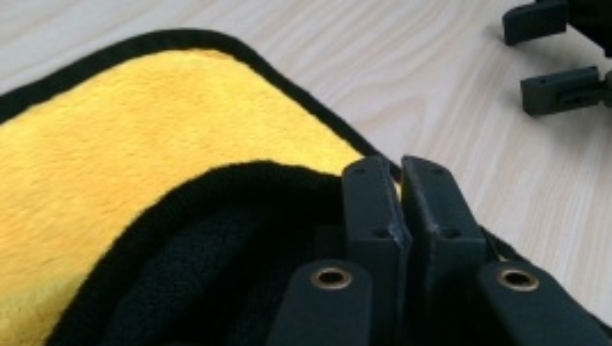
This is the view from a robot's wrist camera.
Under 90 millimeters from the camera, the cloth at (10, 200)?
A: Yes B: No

B: No

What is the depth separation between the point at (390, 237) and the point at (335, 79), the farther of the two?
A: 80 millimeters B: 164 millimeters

B: 164 millimeters

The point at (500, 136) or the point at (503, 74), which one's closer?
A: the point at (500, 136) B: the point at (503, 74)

A: the point at (500, 136)

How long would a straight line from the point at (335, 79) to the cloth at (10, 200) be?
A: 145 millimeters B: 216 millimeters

A: 145 millimeters

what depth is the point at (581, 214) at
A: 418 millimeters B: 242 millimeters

B: 242 millimeters

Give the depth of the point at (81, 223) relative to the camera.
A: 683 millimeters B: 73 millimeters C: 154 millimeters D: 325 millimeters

C: 154 millimeters

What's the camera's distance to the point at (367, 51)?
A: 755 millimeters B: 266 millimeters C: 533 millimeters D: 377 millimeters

B: 266 millimeters

